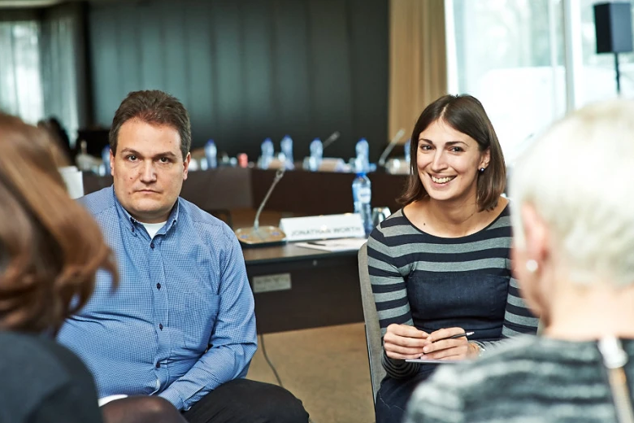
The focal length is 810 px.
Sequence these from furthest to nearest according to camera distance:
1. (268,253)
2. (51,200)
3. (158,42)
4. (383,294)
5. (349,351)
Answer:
1. (158,42)
2. (349,351)
3. (268,253)
4. (383,294)
5. (51,200)

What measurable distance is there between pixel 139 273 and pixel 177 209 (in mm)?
215

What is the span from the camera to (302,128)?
11188 mm

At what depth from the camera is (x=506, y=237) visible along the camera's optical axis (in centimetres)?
221

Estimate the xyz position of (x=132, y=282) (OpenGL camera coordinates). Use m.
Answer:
(-0.48, -0.19, -2.12)

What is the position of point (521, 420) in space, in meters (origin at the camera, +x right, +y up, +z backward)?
(0.21, -0.22, -0.85)

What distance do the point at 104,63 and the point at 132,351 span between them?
11.8 meters

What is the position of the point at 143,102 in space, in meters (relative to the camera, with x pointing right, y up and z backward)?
(-0.48, 0.30, -2.23)

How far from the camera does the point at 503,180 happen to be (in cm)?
227

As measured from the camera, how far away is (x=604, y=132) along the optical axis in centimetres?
88

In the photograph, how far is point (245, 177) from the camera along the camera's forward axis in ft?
21.9

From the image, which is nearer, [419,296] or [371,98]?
[419,296]

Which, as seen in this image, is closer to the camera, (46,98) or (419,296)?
(419,296)

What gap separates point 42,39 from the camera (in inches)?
545

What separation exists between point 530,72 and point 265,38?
16.6ft

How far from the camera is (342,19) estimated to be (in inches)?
417

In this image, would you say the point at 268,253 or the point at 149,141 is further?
the point at 268,253

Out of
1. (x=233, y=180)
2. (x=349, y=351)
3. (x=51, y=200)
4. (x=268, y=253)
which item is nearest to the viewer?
(x=51, y=200)

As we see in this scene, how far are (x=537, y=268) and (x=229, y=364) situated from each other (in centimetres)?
133

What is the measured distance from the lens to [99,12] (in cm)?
1306

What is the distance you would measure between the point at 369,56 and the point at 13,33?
22.4ft

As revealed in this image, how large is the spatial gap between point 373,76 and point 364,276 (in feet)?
27.8

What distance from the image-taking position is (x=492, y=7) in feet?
26.0
